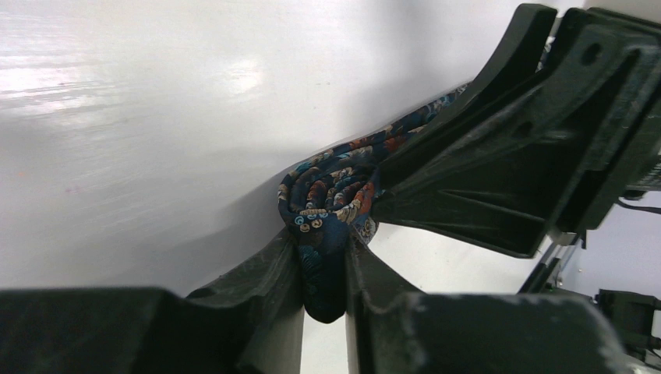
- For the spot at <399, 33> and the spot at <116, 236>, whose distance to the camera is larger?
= spot at <399, 33>
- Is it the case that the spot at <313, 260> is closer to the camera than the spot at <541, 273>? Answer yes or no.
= Yes.
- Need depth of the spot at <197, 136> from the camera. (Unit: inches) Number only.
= 5.2
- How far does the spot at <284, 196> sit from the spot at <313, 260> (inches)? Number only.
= 1.5
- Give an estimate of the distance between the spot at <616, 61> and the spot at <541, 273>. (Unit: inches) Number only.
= 20.4
